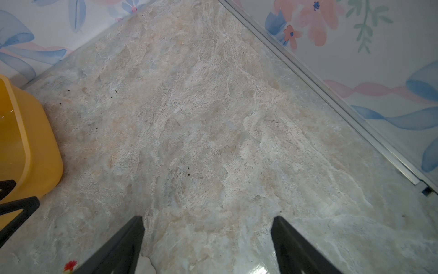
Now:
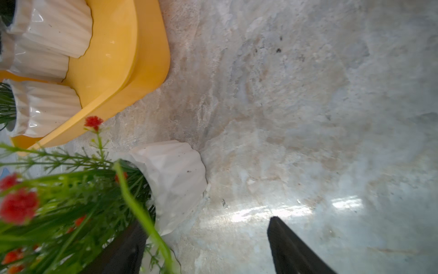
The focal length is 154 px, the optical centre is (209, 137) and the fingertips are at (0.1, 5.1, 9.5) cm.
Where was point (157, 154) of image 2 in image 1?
out of view
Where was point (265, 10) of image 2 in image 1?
[177, 154]
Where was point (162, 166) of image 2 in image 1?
out of view
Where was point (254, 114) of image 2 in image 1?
[183, 214]
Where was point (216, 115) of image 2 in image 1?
[158, 222]
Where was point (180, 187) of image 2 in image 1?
out of view
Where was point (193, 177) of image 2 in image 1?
out of view
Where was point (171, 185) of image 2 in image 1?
out of view
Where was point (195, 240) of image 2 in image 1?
out of view
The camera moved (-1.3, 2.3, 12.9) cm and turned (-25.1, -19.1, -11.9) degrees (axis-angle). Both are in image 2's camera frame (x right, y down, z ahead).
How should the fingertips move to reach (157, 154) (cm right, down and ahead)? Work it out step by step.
Match in image 1: out of view, so can't triangulate
Estimated depth ≈ 15.4 cm
Right of the camera = (x − centre x) × depth ÷ focal length = (157 − 209) × 15.4 ÷ 154 = -5.2 cm
Down from the camera = (y − centre y) × depth ÷ focal length = (154 − 137) × 15.4 ÷ 154 = 1.7 cm
From the fingertips = (right, down, depth) − fingertips = (-5.2, 1.7, 15.4) − (0.1, 5.1, 9.5) = (-5.3, -3.4, 5.9) cm
If I closed now, would that point be between the fingertips? no
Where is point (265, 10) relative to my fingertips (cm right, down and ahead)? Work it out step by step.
Match in image 1: (177, 154)
Lens distortion: small, but non-square pixels can throw off triangulation
Estimated depth ≈ 16.4 cm
Right of the camera ≈ 6.0 cm
Down from the camera ≈ -12.6 cm
From the fingertips = (right, down, depth) − fingertips = (6.0, -12.6, 16.4) − (0.1, 5.1, 9.5) = (5.9, -17.7, 6.9) cm
If I closed now, would that point be between the fingertips? no
